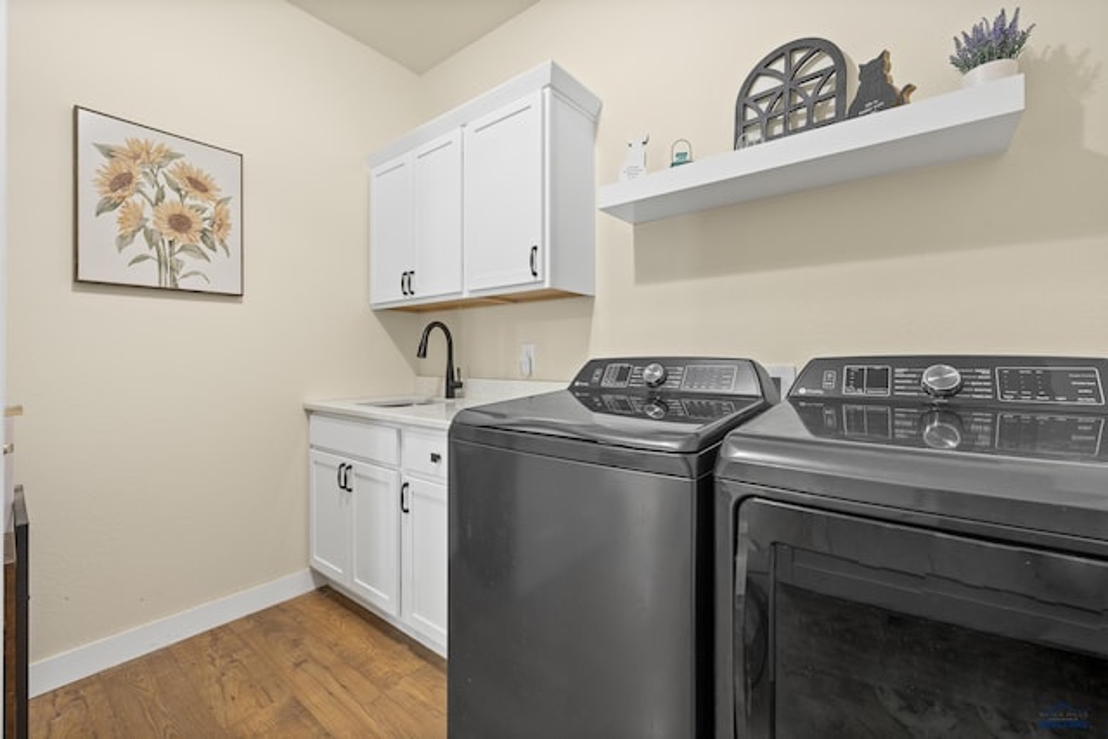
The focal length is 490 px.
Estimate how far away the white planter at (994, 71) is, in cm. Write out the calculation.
Endpoints: (962, 79), (1018, 64)
Actual span ≈ 13.6 cm
Span in the image = √((1018 − 962)² + (79 − 64)²) = 58 px
Distance from the camera = focal length × actual span / span in the image = 490 × 13.6 / 58 = 114.9 cm
